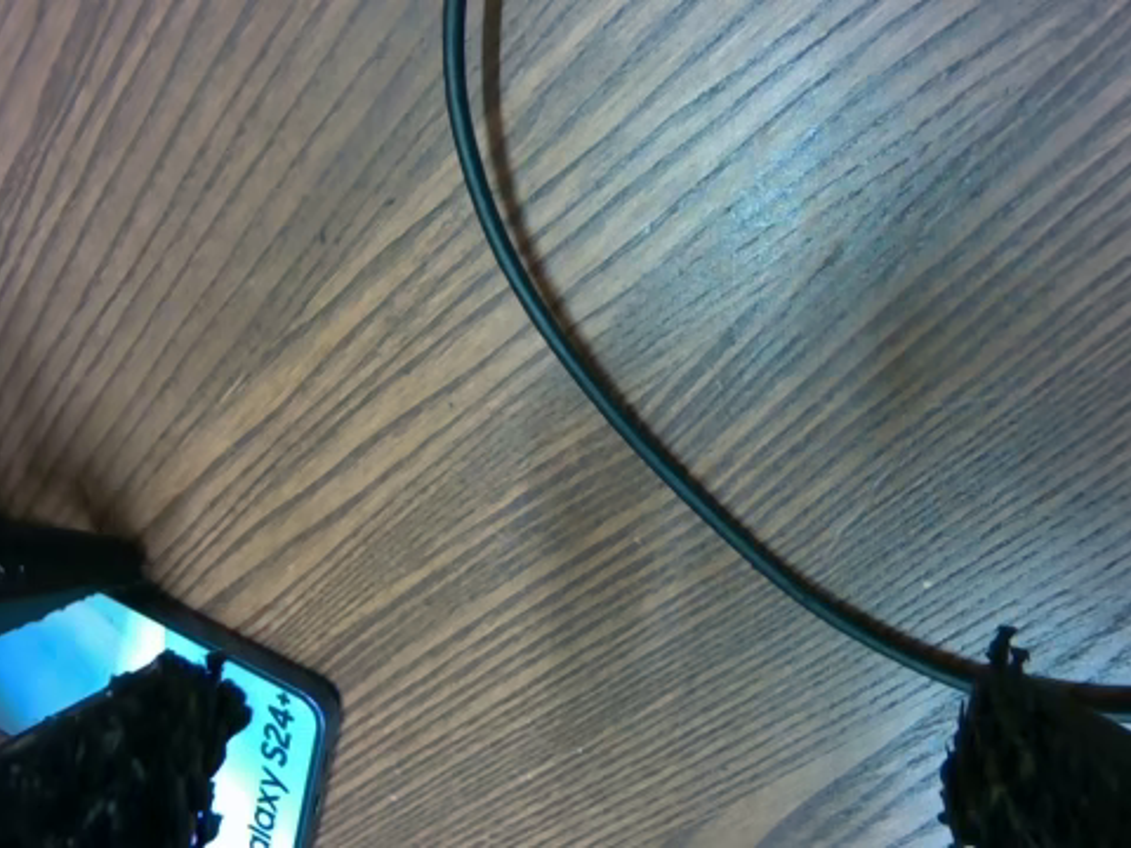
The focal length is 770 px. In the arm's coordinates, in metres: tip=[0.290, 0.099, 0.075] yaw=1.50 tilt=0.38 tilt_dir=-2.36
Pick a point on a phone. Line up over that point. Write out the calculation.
Phone: at (20, 679)
Spot straight below the gripper: (702, 514)
Error right in the picture ≈ -0.223 m
Error up in the picture ≈ -0.078 m
Picture right, in the arm's axes = (cos(yaw), sin(yaw)) = (cos(1.50), sin(1.50)) = (0.071, 0.997)
Picture up, in the arm's axes = (-sin(yaw), cos(yaw)) = (-0.997, 0.071)
Move = error right · picture right + error up · picture up = -0.223 · (0.071, 0.997) + (-0.078) · (-0.997, 0.071) = (0.062, -0.228) m
New position = tip + move = (0.290, 0.099) + (0.062, -0.228) = (0.352, -0.129) m
Length of the move = √(0.062² + (-0.228)²) = 0.236 m
Lined up before moving (within 0.02 m)? 0.236 ≥ 0.02, so no
